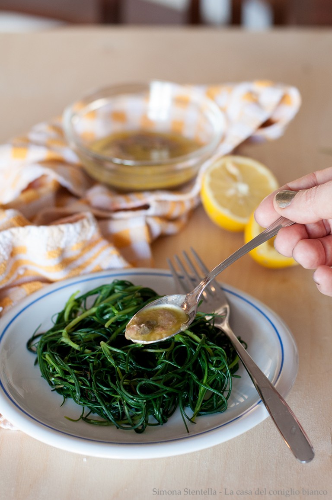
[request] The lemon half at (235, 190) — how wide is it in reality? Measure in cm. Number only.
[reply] 6.3
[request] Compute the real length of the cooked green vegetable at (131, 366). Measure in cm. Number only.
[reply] 13.5
